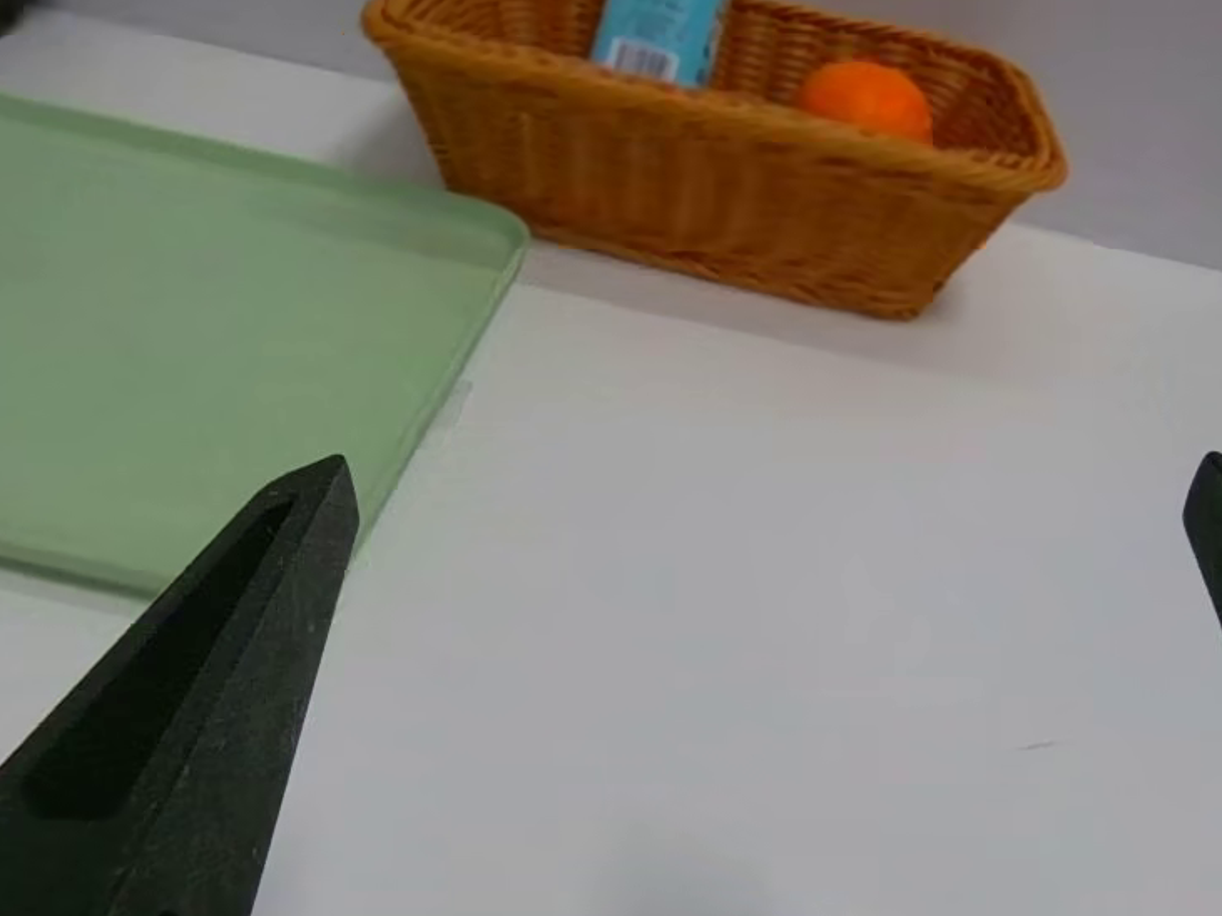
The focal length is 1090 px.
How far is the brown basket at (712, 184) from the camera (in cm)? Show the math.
Actual size ≈ 25.6 cm
Edge pixels: (391, 62), (1018, 202)
Size in pixels = √((1018 - 391)² + (202 - 62)²) = 642 px
Depth = focal length · actual size / size in pixels = 1090 · 25.6 / 642 = 43.5 cm
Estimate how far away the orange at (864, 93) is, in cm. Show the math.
Actual size ≈ 5.7 cm
Edge pixels: (809, 78), (928, 112)
Size in pixels = √((928 - 809)² + (112 - 78)²) = 124 px
Depth = focal length · actual size / size in pixels = 1090 · 5.7 / 124 = 50.1 cm
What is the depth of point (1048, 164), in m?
0.437
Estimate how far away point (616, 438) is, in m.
0.387
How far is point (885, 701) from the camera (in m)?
0.306
